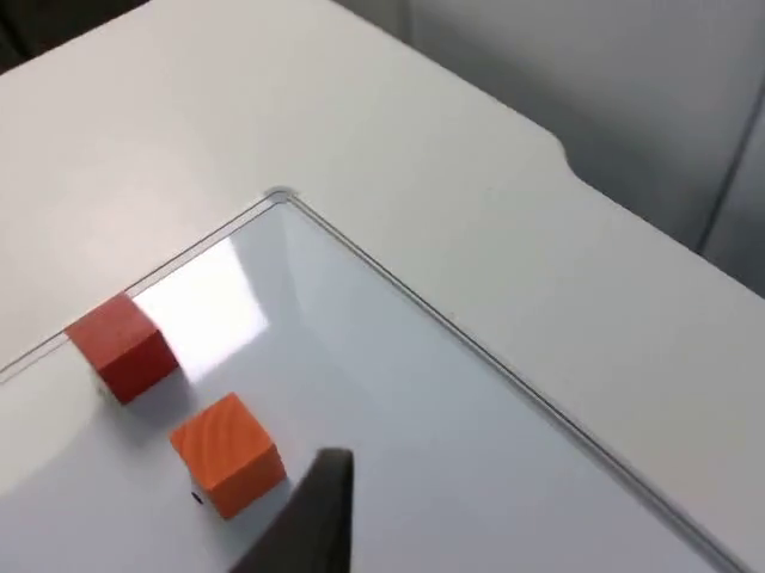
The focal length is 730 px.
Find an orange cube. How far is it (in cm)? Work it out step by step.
Position in the image: (228, 455)
Edge pixels: (197, 414), (255, 501)
Apparent span = √((255 − 197)² + (501 − 414)²) = 105 px
Real span ≈ 7.0 cm
Depth = focal length × real span / apparent span = 730 × 7.0 / 105 = 48.7 cm
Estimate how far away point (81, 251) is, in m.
0.631
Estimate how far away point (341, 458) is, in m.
0.111
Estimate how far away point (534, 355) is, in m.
0.549
